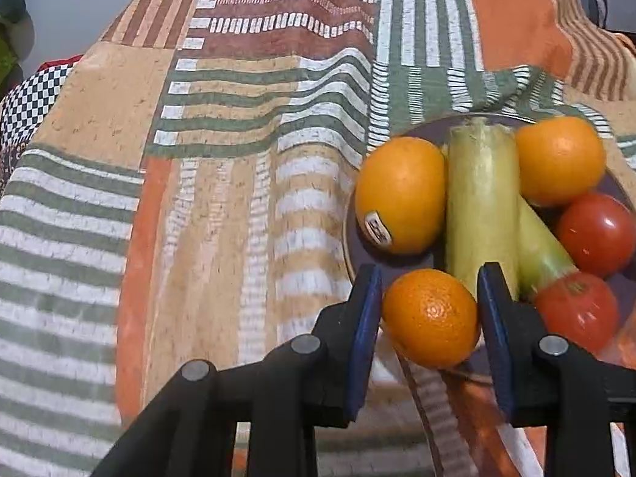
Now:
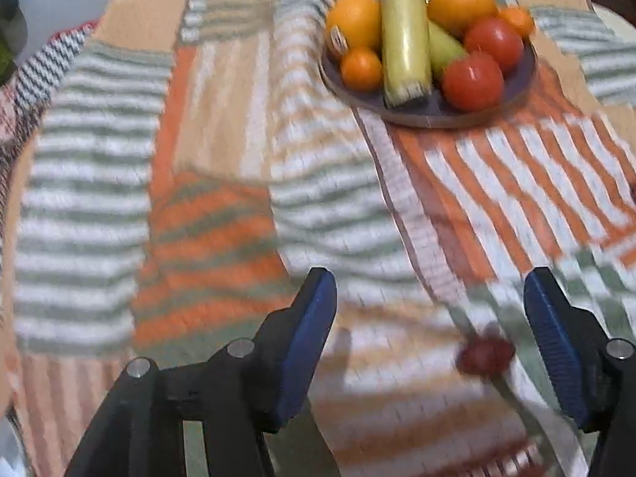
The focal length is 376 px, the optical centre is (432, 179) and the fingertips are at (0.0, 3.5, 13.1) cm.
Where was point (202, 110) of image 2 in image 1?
[176, 284]
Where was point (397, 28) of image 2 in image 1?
[473, 217]
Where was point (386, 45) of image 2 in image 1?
[455, 243]
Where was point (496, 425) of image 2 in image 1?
out of view
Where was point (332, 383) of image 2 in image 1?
out of view
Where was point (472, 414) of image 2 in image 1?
out of view
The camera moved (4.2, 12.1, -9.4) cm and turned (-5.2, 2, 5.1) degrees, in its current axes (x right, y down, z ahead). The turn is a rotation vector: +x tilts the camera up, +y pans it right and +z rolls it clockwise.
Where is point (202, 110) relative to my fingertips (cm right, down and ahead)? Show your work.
Match in image 1: (176, 284)
Lens distortion: too large to triangulate
Depth by eye ≈ 26.2 cm
Right of the camera ≈ -18.8 cm
Down from the camera ≈ -5.6 cm
From the fingertips = (right, down, depth) − fingertips = (-18.8, -5.6, 26.2) − (0.0, 3.5, 13.1) = (-18.8, -9.1, 13.1) cm
Between the fingers? no
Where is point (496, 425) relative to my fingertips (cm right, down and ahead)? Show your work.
Match in image 1: out of view, so can't triangulate
Depth by eye ≈ 13.7 cm
Right of the camera ≈ 2.8 cm
Down from the camera ≈ 10.8 cm
From the fingertips = (right, down, depth) − fingertips = (2.8, 10.8, 13.7) − (0.0, 3.5, 13.1) = (2.8, 7.3, 0.6) cm
Between the fingers? no
